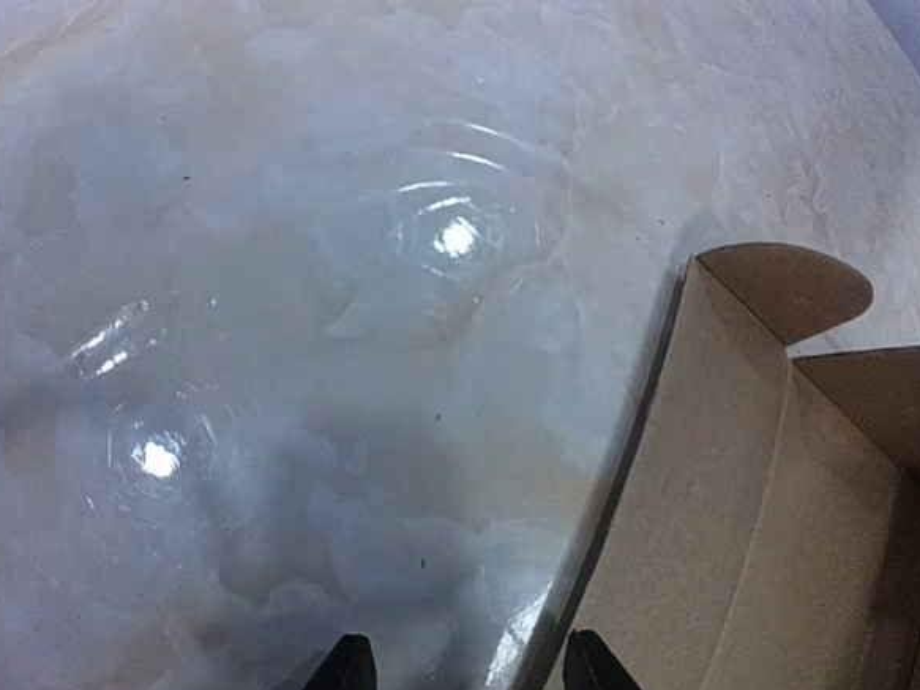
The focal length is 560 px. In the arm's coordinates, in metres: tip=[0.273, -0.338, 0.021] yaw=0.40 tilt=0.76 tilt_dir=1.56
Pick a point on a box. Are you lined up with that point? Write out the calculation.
Box: at (777, 588)
Spot straight below the gripper: (445, 641)
Error right in the picture: about 0.104 m
Error up in the picture: about -0.003 m
Picture right, in the arm's axes = (cos(yaw), sin(yaw)) = (cos(0.40), sin(0.40)) = (0.921, 0.389)
Picture up, in the arm's axes = (-sin(yaw), cos(yaw)) = (-0.389, 0.921)
Move = error right * picture right + error up * picture up = 0.104 * (0.921, 0.389) + (-0.003) * (-0.389, 0.921) = (0.097, 0.038) m
New position = tip + move = (0.273, -0.338) + (0.097, 0.038) = (0.370, -0.300) m
Length of the move = sqrt(0.097^2 + 0.038^2) = 0.104 m
Lined up (within 0.02 m)? 0.104 >= 0.02, so no
